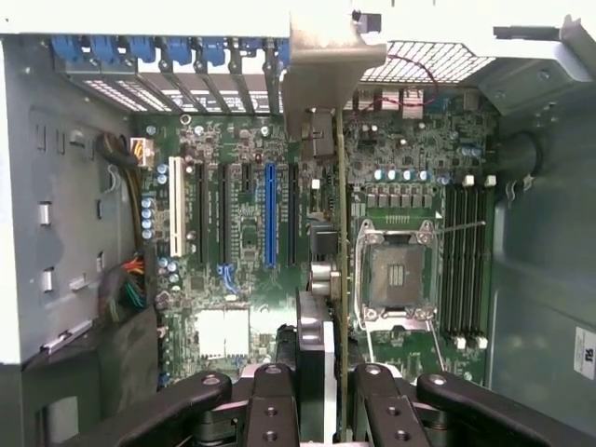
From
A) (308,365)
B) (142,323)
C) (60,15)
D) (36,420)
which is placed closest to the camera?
(308,365)

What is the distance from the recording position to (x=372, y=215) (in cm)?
33.3

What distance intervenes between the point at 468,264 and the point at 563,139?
132mm

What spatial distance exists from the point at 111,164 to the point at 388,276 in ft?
0.82

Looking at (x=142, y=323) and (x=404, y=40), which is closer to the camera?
(x=404, y=40)

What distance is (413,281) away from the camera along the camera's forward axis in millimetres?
337

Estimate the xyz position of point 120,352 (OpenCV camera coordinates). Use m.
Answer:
(-0.119, 0.084, 0.246)

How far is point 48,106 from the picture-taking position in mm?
209

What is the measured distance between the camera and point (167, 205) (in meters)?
0.32

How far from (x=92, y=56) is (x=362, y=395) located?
0.23m

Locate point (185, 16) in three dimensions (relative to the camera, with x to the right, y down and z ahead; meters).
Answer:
(-0.053, -0.100, 0.172)

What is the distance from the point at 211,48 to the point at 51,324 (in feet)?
0.60

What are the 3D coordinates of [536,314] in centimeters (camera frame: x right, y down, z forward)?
(18.4, 6.7, 27.9)

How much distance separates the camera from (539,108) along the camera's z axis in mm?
256

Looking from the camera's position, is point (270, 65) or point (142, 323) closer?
point (270, 65)

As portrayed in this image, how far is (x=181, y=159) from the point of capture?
0.31 meters

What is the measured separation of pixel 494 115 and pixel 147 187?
319mm

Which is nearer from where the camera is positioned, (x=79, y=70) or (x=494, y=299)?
(x=79, y=70)

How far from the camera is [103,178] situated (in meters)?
0.27

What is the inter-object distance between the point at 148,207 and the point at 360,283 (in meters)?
0.20

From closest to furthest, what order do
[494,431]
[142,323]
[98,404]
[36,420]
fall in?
1. [494,431]
2. [36,420]
3. [98,404]
4. [142,323]

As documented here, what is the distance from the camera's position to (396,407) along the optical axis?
8.5cm

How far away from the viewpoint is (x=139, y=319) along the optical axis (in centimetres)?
27.9
